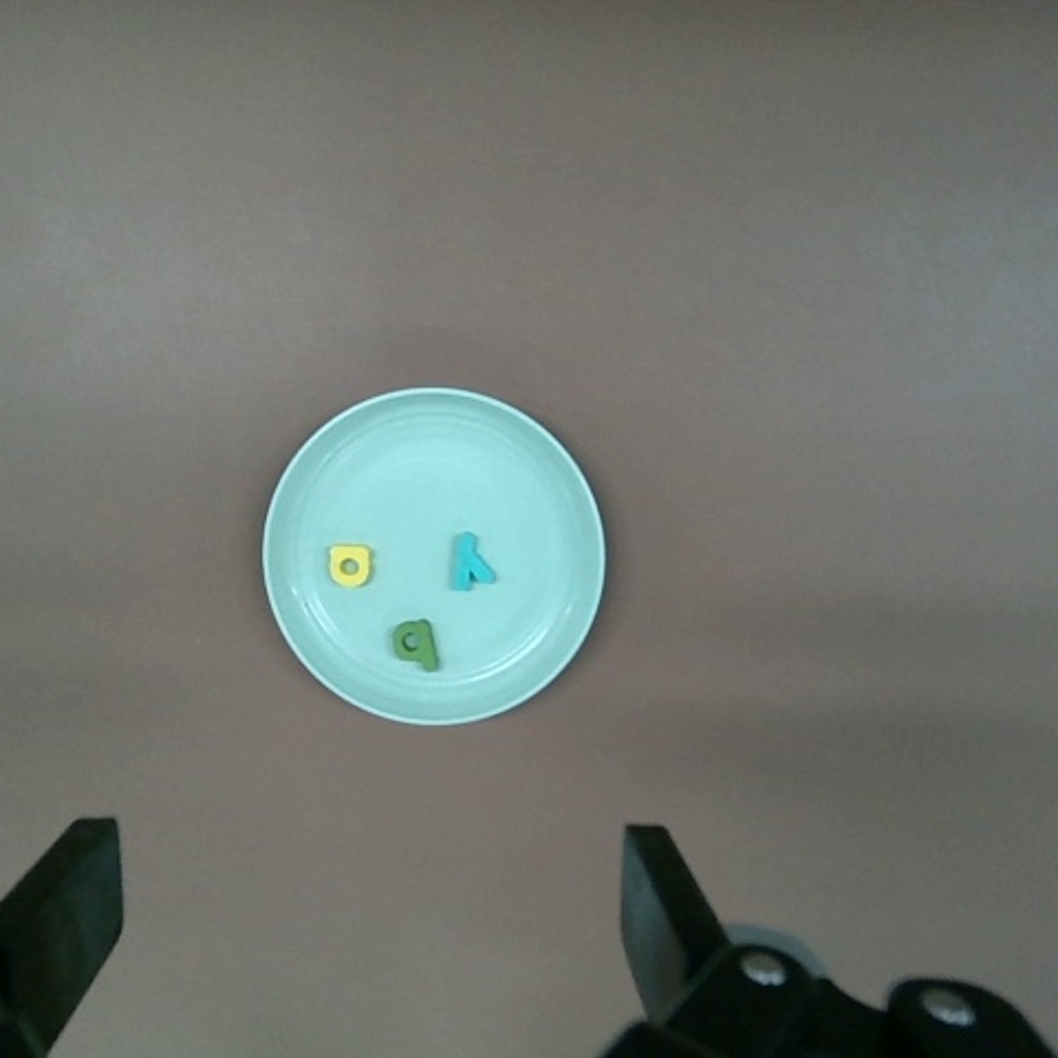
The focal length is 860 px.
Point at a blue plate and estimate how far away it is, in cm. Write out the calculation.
Pixel: (477, 519)
Endpoints: (263, 556), (602, 556)
Size in pixels = 602 - 263 = 339 px
Real size: about 19.8 cm
Depth = focal length * real size / size in pixels = 860 * 19.8 / 339 = 50.2 cm
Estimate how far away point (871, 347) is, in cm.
47.8
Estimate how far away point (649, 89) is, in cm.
47.0
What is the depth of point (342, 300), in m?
0.503
